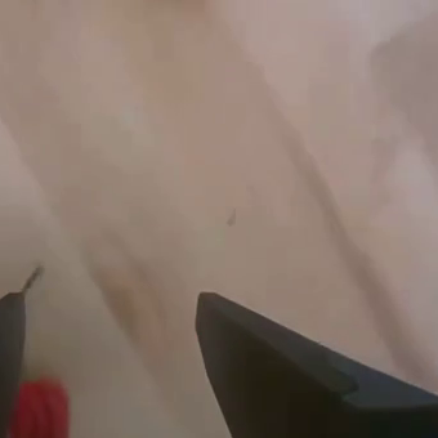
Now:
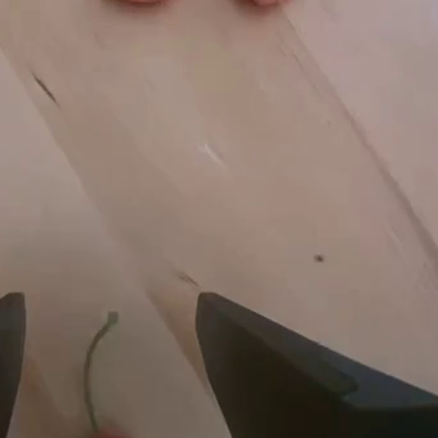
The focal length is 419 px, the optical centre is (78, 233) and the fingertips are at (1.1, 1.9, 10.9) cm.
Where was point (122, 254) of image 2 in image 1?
[60, 222]
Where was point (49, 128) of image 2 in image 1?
out of view
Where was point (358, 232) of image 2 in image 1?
[268, 199]
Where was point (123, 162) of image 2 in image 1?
[60, 135]
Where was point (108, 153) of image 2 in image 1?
[46, 126]
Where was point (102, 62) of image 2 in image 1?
[39, 34]
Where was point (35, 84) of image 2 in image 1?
out of view
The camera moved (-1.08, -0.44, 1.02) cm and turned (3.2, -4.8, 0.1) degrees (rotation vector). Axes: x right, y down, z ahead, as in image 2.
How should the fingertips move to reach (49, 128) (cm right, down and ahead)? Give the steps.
In image 1: out of view, so can't triangulate
Estimated depth ≈ 13.3 cm
Right of the camera = (x − centre x) × depth / focal length = (49 − 78) × 13.3 / 419 = -0.9 cm
Down from the camera = (y − centre y) × depth / focal length = (128 − 233) × 13.3 / 419 = -3.3 cm
Offset = (right, down, depth) − fingertips = (-0.9, -3.3, 13.3) − (1.1, 1.9, 10.9) = (-2.0, -5.2, 2.4) cm
Between the fingers? no
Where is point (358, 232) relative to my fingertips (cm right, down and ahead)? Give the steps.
In image 1: (268, 199)
Lens distortion: small
Without the rotation = (268, 199) rotated by (-3.2, 4.8, -0.1) degrees = (311, 221)
Disparity in x = 311 − 358 = -47 px
Pixels from centre = 311 − 78 = 233 px
Depth = (focal length × move right − pixels from centre × move ahead) / disparity = (419 × (-1.08) − 233 × 1.02) / (-47) = (-452.52 − 237.66) / (-47) = -690.18 / (-47) = 14.7 cm
Right of the camera ≈ 10.0 cm
Down from the camera ≈ 0.0 cm
Offset = (right, down, depth) − fingertips = (10.0, 0.0, 14.7) − (1.1, 1.9, 10.9) = (8.9, -1.9, 3.8) cm
Between the fingers? no
